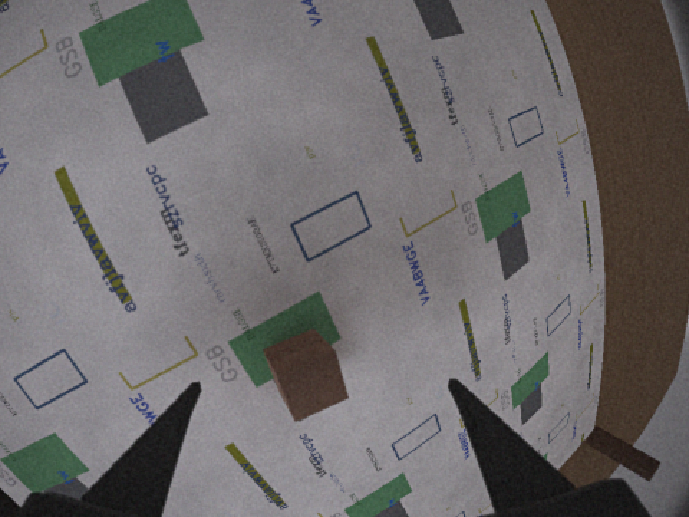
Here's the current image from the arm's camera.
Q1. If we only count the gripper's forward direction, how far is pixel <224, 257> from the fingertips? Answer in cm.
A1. 4.5

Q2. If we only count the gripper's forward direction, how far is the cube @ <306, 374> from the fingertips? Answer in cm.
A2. 2.2

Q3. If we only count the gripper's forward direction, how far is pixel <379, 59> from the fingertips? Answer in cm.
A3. 8.4

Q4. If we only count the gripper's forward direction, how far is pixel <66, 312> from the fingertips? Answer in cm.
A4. 1.5

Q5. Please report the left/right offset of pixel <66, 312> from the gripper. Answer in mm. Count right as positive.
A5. -124

